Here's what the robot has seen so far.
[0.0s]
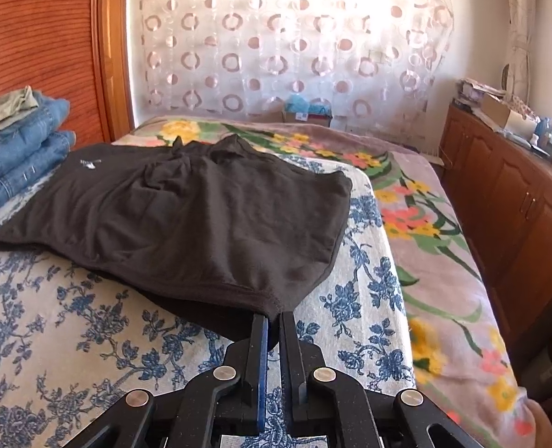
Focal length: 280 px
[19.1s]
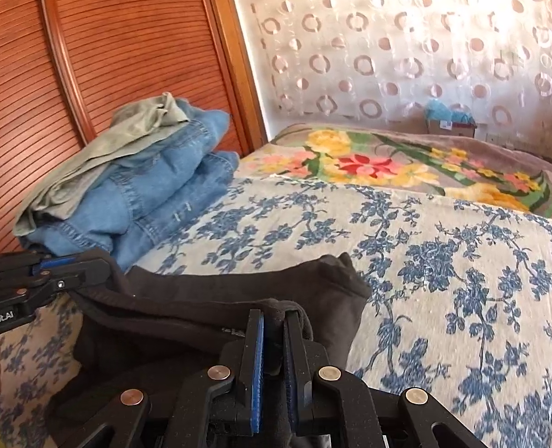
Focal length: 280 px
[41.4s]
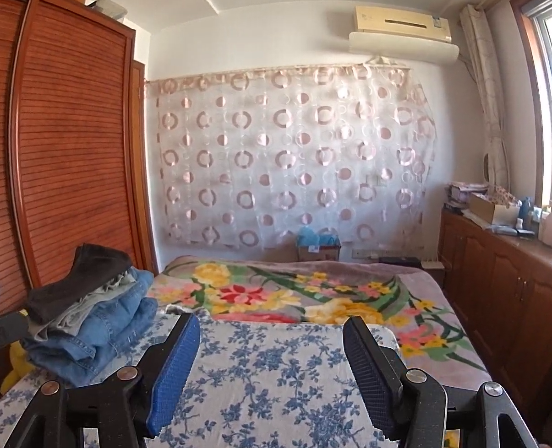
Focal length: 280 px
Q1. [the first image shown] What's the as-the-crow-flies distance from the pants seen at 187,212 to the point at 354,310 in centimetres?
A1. 17.4 centimetres

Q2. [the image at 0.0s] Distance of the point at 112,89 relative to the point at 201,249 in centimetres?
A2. 222.3 centimetres

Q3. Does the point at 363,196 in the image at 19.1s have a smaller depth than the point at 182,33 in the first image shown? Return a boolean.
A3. True

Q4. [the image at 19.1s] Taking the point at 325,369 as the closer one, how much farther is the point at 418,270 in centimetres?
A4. 13.2 centimetres

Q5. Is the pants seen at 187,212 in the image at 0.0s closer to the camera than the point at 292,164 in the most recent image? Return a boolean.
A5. True

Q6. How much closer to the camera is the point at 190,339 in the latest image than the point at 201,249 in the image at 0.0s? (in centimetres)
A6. 11.1 centimetres

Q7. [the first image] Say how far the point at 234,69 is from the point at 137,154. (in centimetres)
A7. 175.9 centimetres

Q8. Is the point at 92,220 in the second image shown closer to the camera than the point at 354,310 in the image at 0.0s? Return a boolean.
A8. False

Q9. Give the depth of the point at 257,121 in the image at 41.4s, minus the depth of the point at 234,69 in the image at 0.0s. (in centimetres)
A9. 28.5 centimetres

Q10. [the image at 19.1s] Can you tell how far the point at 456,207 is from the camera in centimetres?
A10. 26.4 centimetres

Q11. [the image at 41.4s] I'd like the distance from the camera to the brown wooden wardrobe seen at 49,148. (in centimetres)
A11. 78.6 centimetres

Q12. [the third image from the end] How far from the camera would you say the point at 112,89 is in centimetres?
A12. 174.3 centimetres

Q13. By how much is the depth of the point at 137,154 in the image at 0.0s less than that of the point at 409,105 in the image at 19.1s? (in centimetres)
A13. 125.0 centimetres

